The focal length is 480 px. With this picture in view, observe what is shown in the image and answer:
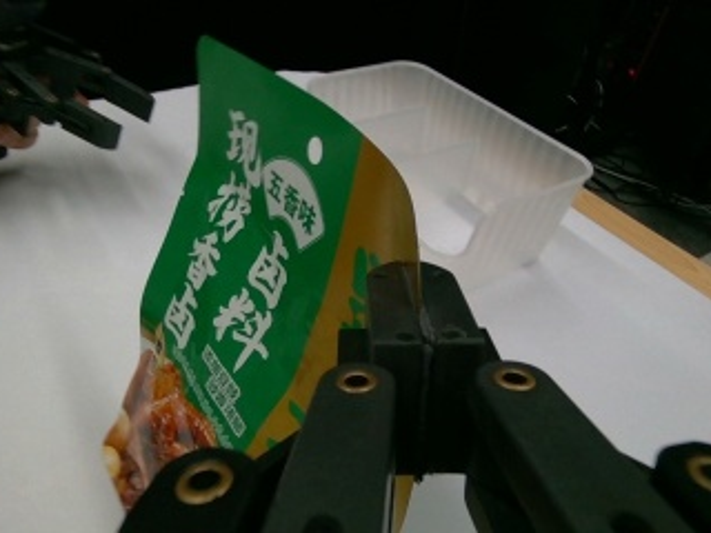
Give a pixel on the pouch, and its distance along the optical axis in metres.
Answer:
(249,289), 0.167 metres

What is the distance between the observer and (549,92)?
1579 millimetres

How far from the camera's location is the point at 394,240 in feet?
0.34

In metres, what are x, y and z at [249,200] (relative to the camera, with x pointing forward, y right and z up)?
(0.162, -0.035, 0.022)

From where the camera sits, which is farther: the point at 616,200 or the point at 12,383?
the point at 616,200

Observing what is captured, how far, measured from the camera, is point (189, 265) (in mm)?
192

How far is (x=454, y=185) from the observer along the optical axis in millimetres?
458

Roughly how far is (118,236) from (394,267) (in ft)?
1.17

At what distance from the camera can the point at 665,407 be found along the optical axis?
0.31 meters

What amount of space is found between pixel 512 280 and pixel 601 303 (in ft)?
0.23

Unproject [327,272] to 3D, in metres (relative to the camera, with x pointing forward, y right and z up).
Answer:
(0.129, -0.007, -0.001)

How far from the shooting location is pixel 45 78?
395 mm

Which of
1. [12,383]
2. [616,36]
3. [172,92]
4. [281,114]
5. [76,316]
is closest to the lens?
[281,114]

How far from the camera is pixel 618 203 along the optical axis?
171.9 cm

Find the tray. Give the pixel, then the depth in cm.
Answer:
(463, 143), 42.4 cm

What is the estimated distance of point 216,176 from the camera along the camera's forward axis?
0.574ft

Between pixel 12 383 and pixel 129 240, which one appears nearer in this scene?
pixel 12 383

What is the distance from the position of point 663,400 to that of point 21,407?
1.320 feet

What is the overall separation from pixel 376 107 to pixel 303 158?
383 millimetres
